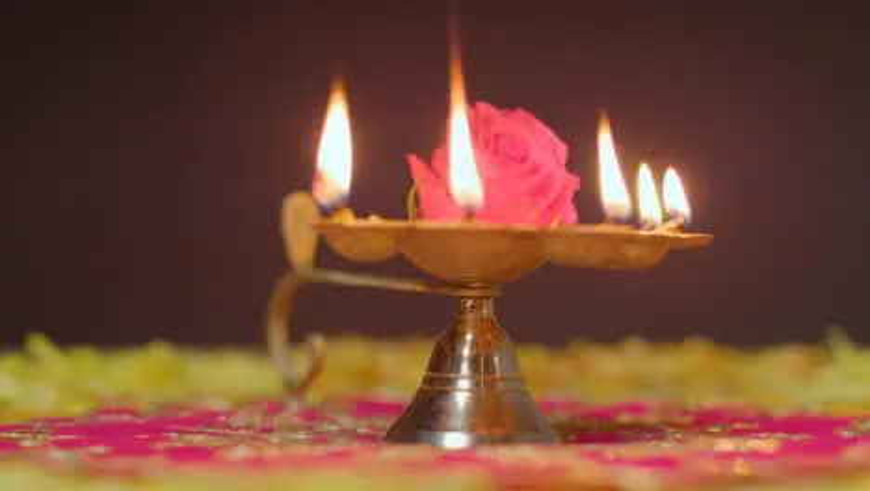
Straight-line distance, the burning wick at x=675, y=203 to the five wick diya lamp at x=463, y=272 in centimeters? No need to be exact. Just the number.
8
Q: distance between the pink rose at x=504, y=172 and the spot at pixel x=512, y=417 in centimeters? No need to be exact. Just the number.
8
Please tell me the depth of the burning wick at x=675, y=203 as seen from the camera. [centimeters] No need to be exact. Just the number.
74
